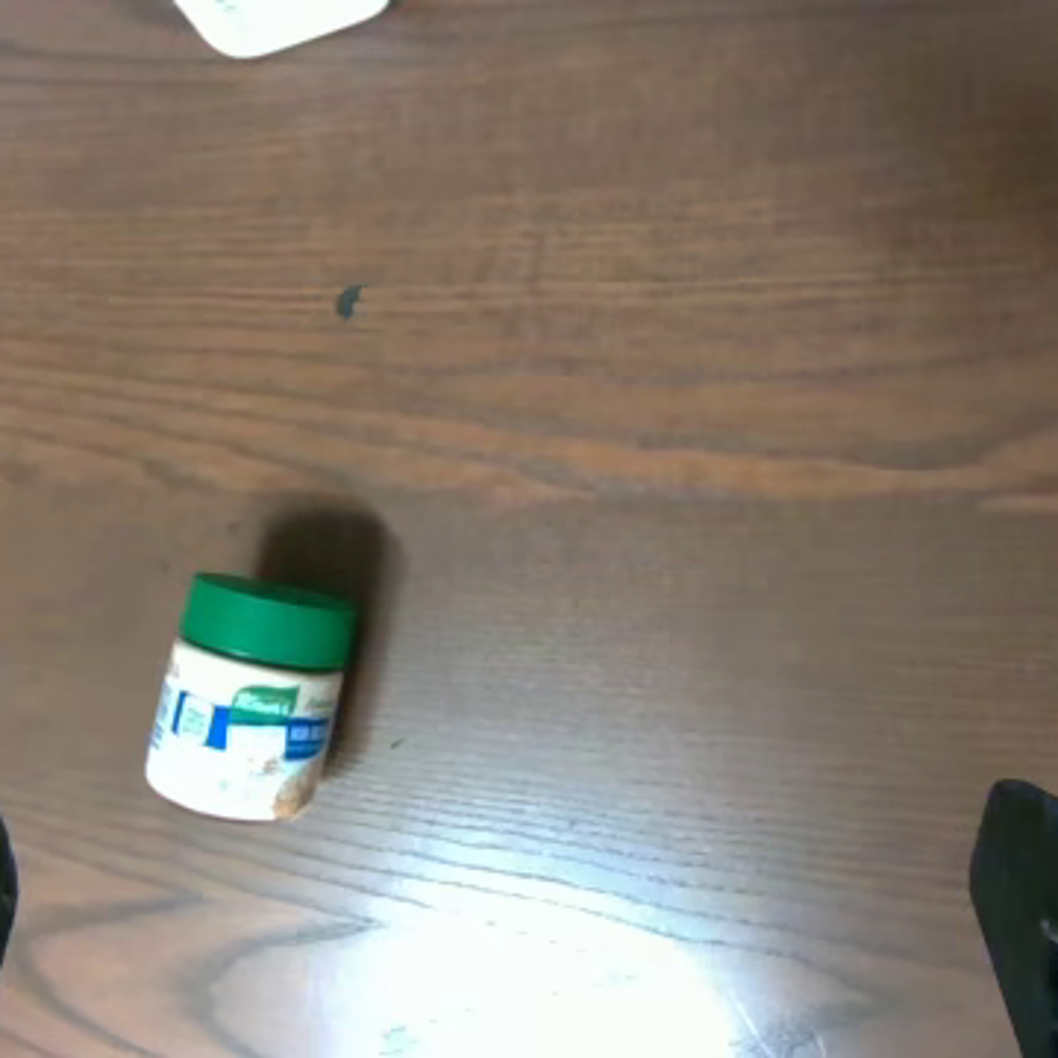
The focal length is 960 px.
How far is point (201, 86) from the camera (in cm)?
44.7
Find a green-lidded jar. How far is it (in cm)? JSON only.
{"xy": [265, 633], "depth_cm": 35.0}
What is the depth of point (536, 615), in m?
0.385
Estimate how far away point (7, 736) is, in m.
0.451
